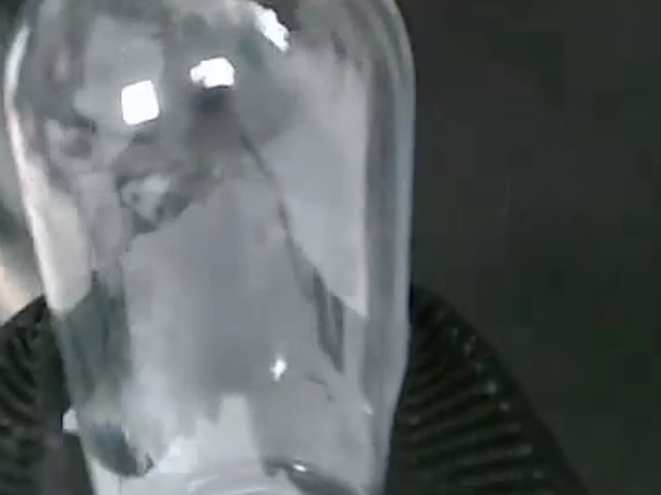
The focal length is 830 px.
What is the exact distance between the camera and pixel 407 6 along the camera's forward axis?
156mm

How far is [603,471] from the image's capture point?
0.722 ft

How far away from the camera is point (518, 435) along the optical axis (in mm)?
102

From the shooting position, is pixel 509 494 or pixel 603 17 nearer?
pixel 509 494

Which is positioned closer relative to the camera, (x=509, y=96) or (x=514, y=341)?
(x=509, y=96)

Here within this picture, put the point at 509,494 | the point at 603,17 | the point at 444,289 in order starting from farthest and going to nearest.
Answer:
the point at 444,289, the point at 603,17, the point at 509,494

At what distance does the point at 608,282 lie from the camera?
0.191m

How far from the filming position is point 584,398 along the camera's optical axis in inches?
8.19

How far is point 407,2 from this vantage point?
15.6cm

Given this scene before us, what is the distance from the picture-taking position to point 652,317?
7.70 inches

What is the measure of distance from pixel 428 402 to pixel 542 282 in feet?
0.296

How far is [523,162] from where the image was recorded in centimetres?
17.5

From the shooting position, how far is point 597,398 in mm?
208

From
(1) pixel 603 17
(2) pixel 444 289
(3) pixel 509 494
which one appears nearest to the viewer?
(3) pixel 509 494

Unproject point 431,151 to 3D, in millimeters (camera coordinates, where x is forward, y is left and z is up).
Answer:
(173, -21, 20)

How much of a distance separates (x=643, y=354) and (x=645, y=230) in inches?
1.29

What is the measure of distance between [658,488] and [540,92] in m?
0.113

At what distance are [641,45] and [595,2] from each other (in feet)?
0.041

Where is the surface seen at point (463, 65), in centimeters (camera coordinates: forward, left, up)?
(16.3, -2.5, 3.5)

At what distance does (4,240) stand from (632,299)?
0.139 meters

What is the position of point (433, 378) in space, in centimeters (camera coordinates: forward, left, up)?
(11.3, -1.3, -1.7)
